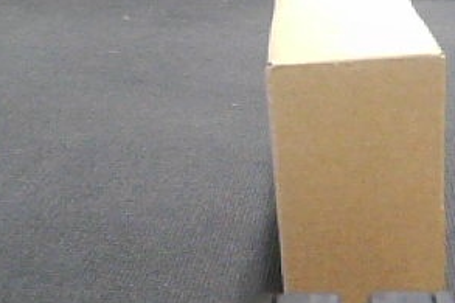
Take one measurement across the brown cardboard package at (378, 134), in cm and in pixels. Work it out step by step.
True size ≈ 5.6 cm
Edge pixels: (270, 134), (444, 134)
Size in the image = 444 − 270 = 174 px
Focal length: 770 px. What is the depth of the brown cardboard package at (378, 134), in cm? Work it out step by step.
Distance = focal length × true size / size in the image = 770 × 5.6 / 174 = 24.8 cm
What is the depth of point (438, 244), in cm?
26.8
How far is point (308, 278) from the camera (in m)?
0.282
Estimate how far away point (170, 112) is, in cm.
58.2
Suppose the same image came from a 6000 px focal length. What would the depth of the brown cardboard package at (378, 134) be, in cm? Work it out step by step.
Distance = focal length × true size / size in the image = 6000 × 5.6 / 174 = 193.1 cm
